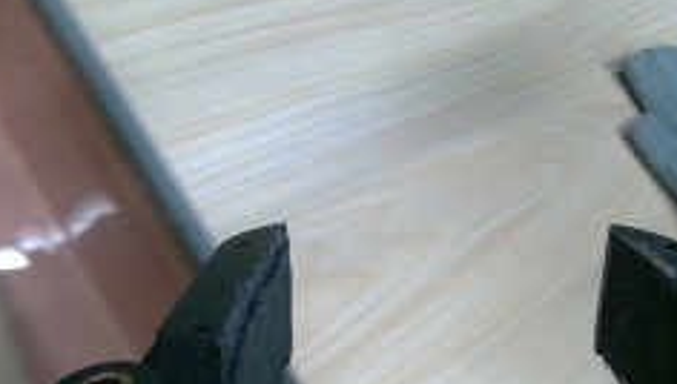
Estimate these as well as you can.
Operator: how far away is the spot at pixel (497, 373) from the camera in this shot
(Unit: centimeters) No need to be exact. Use a full sentence.
Robot: In camera coordinates, the spot at pixel (497, 373) has a depth of 26 centimeters.
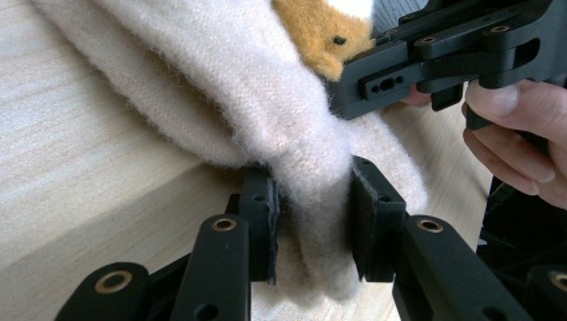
Operator: how far away is the spot at pixel (127, 210) from the camera in this shot
(Unit: centimeters) No need to be exact. Use a full sentence.
Robot: In camera coordinates, the spot at pixel (127, 210) has a depth of 9 centimeters.
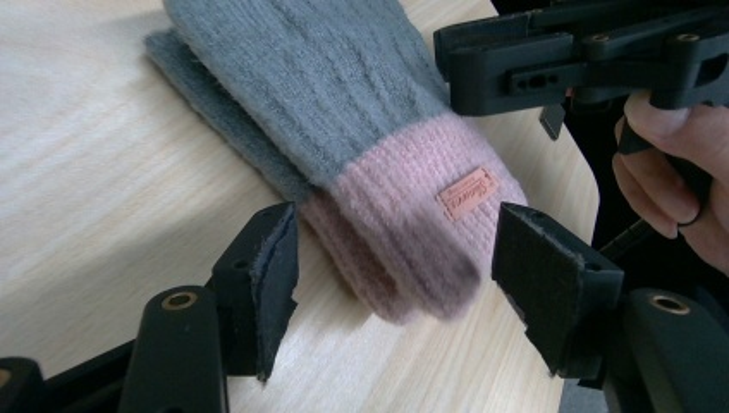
Operator: how far away is the spot at pixel (655, 73) from the camera in this shot
(Unit: centimeters) No need to be exact. Use a full sentence.
Robot: In camera coordinates, the spot at pixel (655, 73) has a depth of 11 centimeters.
